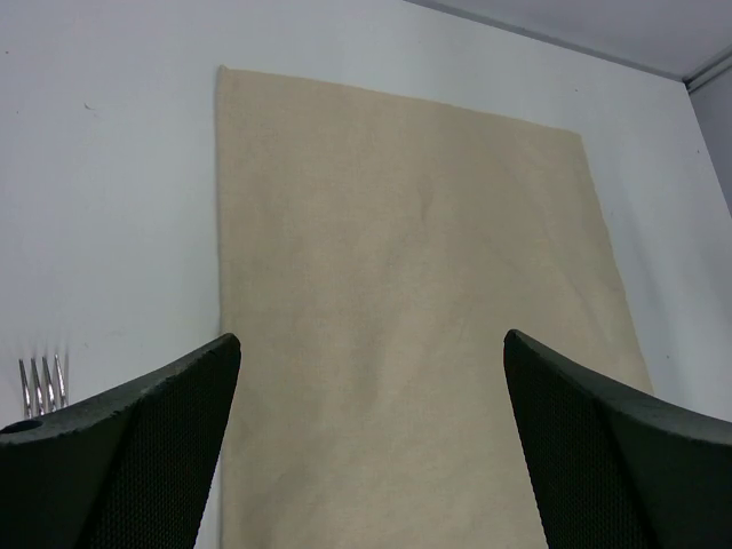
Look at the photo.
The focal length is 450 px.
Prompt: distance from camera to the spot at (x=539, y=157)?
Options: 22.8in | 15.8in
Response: 22.8in

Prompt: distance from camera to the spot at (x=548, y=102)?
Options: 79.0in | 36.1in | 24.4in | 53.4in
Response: 24.4in

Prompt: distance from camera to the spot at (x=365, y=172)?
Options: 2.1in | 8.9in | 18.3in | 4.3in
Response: 18.3in

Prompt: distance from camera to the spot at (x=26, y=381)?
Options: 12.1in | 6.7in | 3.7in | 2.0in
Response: 12.1in

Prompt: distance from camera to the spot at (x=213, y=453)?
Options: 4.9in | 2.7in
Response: 4.9in

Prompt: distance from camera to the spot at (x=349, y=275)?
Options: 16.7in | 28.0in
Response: 16.7in

